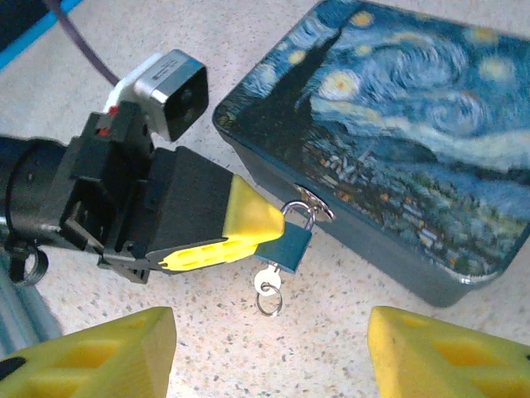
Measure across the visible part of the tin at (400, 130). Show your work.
Physical size ≈ 14.3 cm
Edges: (329, 233), (474, 25)
Apparent size = √((474 − 329)² + (233 − 25)²) = 254 px
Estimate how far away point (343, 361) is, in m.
0.190
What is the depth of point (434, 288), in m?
0.162
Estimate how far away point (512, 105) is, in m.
0.152
